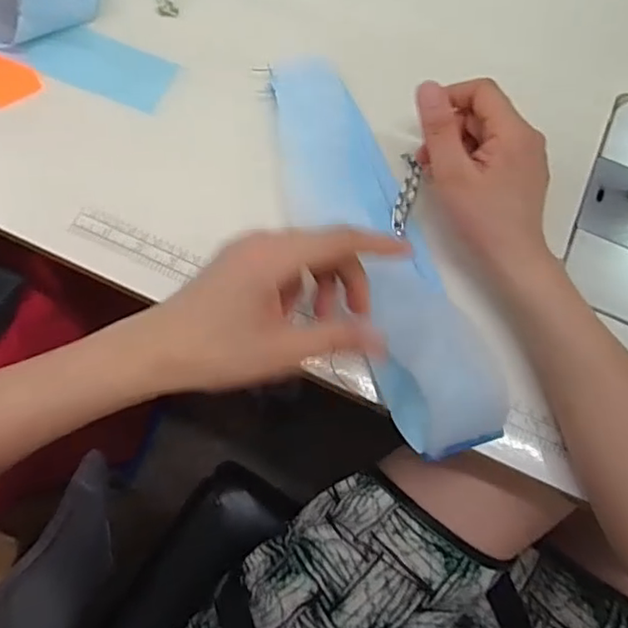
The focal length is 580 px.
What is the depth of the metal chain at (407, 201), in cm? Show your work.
Endpoints: (414, 156), (398, 238)
True size: about 6.0 cm
Apparent size = sqrt((414 - 398)^2 + (238 - 156)^2) = 84 px
Depth = focal length * true size / apparent size = 580 * 6.0 / 84 = 41.4 cm
